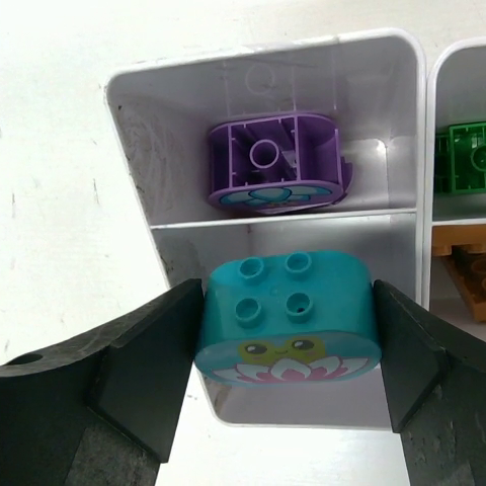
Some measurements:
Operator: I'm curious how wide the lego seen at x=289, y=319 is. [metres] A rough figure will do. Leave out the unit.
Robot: 0.05
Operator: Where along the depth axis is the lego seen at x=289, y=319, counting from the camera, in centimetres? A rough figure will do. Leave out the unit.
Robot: 11
